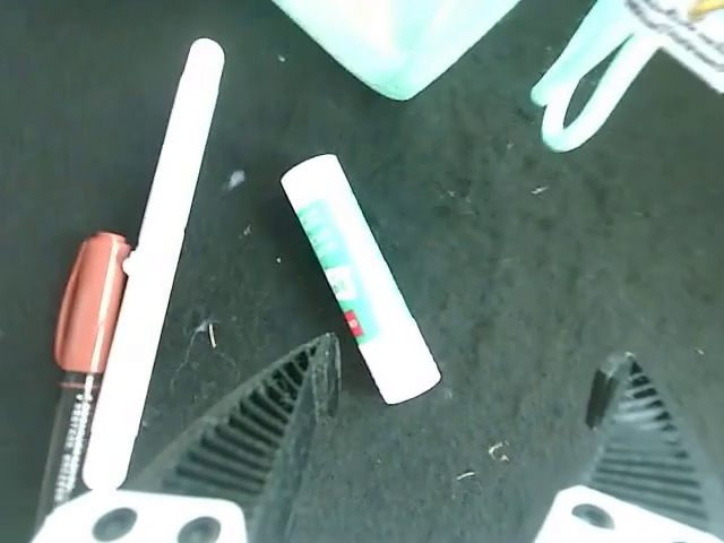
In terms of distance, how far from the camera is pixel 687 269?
233 mm

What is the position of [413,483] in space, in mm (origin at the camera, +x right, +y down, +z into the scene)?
(21, 81, 189)

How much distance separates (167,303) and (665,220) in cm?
21.5

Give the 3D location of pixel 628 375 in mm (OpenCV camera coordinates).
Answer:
(56, 23, 107)

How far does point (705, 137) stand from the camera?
0.811ft

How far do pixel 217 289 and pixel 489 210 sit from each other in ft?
0.37

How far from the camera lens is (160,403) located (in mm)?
172

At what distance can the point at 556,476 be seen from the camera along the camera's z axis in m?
0.20

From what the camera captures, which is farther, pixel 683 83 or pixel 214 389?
pixel 683 83

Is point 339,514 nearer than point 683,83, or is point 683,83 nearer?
point 339,514

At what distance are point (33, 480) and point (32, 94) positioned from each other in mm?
128

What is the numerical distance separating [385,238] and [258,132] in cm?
6.3

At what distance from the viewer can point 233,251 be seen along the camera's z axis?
0.19 metres

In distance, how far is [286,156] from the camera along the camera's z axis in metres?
0.20

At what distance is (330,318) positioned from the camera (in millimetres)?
190

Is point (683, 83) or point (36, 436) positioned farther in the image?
point (683, 83)

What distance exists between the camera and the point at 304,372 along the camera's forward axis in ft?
0.38

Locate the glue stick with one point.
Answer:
(360, 277)
